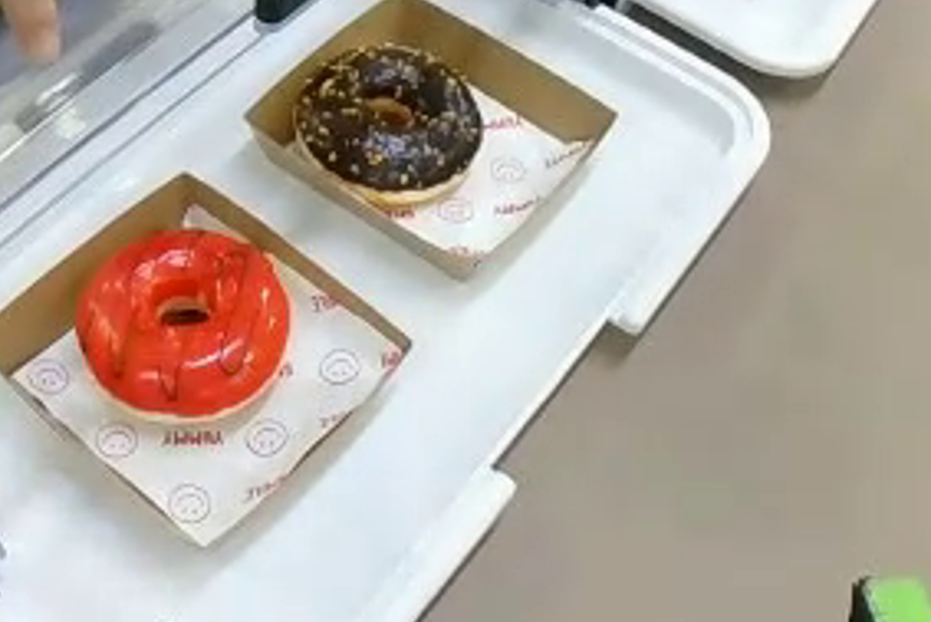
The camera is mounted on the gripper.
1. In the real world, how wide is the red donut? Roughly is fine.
9 cm
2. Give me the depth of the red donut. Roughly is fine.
52 cm
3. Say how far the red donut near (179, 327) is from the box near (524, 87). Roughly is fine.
23 cm
